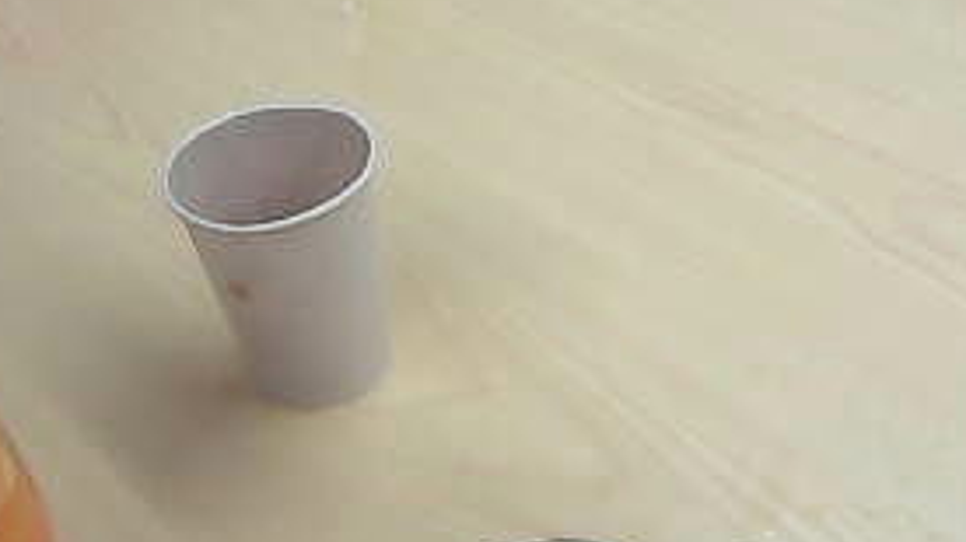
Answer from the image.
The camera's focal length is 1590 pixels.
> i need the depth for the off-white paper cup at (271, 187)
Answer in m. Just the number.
0.579
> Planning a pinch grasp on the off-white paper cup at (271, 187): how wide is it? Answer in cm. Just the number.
5.9
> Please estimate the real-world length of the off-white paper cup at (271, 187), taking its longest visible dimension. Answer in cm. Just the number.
10.6
